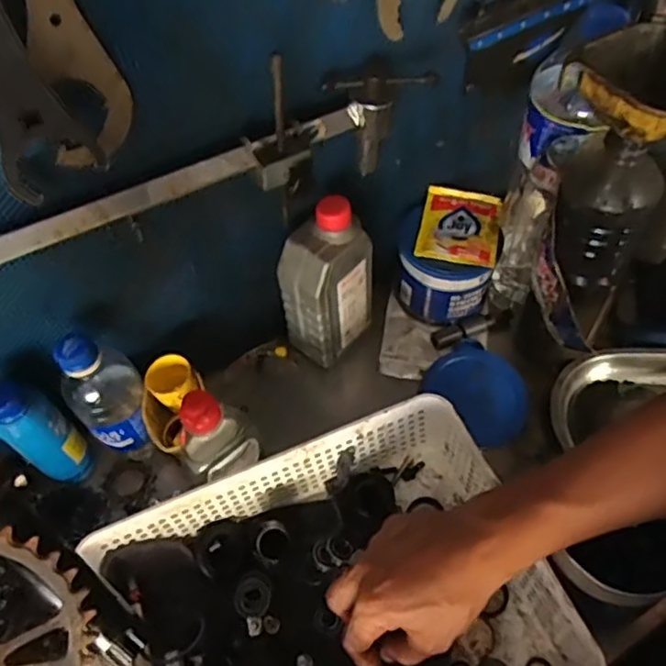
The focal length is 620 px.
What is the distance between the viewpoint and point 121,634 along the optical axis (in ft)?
1.101

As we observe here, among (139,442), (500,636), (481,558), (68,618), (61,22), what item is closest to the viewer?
(68,618)

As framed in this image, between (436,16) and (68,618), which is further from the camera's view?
(436,16)

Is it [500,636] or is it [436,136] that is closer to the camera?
[500,636]

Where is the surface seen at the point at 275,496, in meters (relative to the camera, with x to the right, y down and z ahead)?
(-0.051, 0.146, 0.553)

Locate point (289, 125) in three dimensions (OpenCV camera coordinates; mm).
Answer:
(-34, -163, 485)

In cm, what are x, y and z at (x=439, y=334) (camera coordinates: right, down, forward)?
(11.5, 0.1, 66.6)

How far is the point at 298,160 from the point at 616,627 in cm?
43.4

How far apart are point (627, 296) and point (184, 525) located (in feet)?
1.684

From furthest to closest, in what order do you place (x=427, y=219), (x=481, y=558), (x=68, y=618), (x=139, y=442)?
(x=427, y=219) → (x=139, y=442) → (x=481, y=558) → (x=68, y=618)

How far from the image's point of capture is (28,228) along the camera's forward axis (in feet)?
1.386

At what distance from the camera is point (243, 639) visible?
1.640 ft

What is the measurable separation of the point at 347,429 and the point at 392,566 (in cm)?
13.2

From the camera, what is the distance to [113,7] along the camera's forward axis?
422mm

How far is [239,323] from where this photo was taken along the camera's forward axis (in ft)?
2.110

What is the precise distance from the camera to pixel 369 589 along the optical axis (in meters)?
0.427

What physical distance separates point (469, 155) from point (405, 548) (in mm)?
451

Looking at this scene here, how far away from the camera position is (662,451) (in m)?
0.381

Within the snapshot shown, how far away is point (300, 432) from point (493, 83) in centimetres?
40.4

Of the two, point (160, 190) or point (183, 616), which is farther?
point (183, 616)

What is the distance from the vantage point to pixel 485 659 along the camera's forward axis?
1.571 ft

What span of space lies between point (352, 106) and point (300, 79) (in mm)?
48

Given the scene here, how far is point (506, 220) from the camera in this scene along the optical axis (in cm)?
65.0
